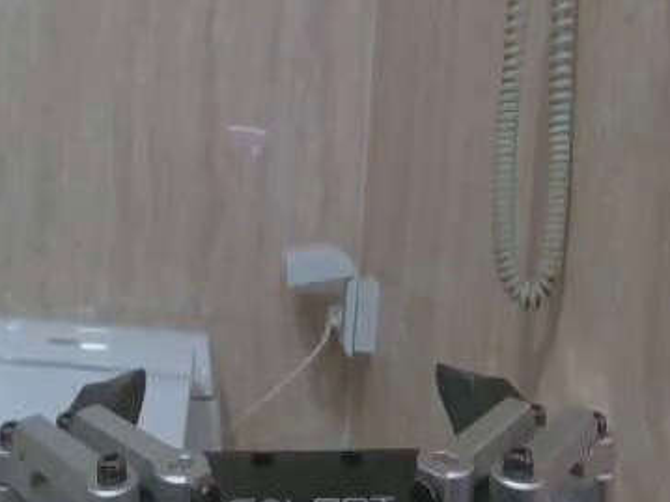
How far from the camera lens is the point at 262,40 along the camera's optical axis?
3.576ft

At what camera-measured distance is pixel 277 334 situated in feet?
3.643

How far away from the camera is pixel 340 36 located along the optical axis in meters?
1.115

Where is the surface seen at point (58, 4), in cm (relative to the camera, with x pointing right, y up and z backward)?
(-49.0, 32.8, -101.2)

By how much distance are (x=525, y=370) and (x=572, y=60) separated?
19.8 centimetres

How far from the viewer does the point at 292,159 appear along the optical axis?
1.108 meters

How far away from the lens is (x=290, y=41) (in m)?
1.100

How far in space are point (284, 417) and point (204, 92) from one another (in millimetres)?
465

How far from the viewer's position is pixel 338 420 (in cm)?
112.3

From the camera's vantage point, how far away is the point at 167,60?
105.7cm

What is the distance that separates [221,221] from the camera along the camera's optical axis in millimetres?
1086

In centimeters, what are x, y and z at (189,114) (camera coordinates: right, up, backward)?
(-26.4, 18.6, -106.9)

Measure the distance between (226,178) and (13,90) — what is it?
392mm

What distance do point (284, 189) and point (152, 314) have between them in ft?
0.960

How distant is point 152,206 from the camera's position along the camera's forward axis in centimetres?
105.9

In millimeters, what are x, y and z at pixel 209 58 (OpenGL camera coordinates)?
(-227, 263, -1073)
